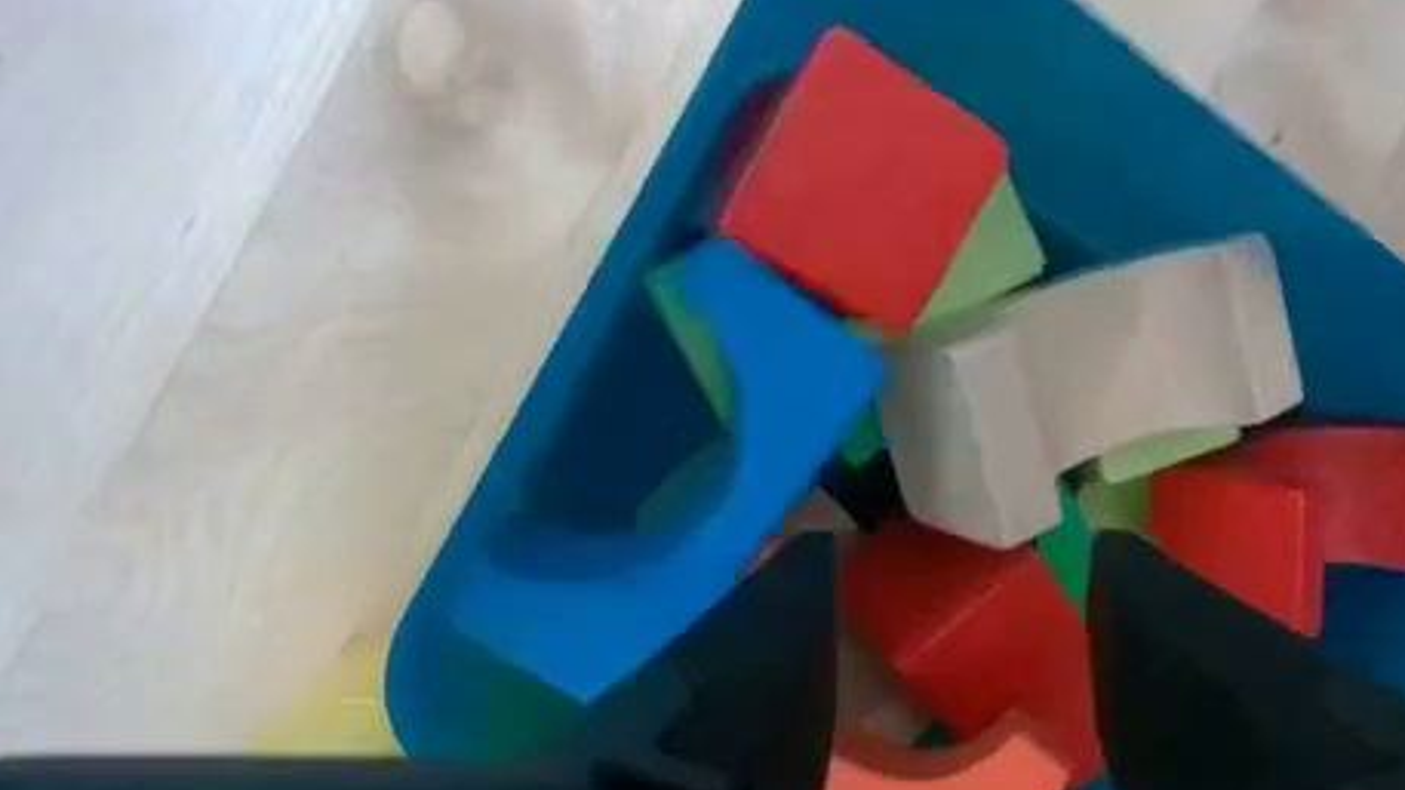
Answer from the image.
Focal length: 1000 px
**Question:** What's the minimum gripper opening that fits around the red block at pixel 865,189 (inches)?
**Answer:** Approx. 1.1 inches

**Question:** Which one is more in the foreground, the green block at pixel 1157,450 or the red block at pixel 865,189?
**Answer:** The red block

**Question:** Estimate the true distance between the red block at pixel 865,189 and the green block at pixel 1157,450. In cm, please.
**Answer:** Approx. 8.6 centimetres

